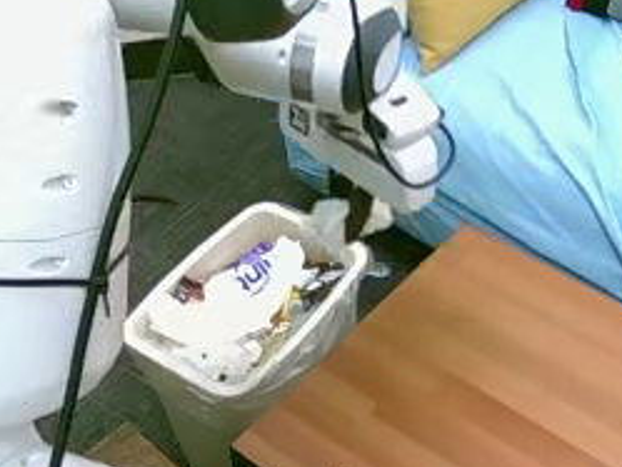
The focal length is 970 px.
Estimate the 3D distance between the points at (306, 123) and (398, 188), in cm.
13.9
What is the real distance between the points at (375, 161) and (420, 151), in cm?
5.4
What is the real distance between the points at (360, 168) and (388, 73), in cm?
16.7
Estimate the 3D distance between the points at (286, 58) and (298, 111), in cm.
21.7
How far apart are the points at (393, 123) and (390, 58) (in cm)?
8.8
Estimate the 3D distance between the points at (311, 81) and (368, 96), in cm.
5.0
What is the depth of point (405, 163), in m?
0.92
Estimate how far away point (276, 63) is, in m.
0.81
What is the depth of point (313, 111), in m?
1.01
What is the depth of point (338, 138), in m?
0.99
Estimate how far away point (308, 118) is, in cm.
101.5
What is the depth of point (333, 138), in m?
1.00
